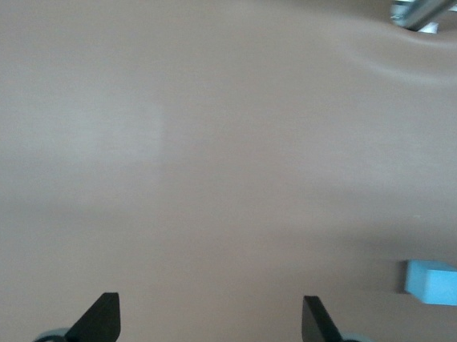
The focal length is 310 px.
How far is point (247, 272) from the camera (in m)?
0.58
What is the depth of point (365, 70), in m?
0.55
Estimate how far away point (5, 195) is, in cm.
57.5
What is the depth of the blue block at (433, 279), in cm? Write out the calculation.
True span ≈ 7.3 cm
Opposite edges: (431, 303), (436, 262)
Apparent span = √((436 - 431)² + (303 - 262)²) = 41 px
Distance from the camera = focal length × true span / apparent span = 310 × 7.3 / 41 = 55.2 cm
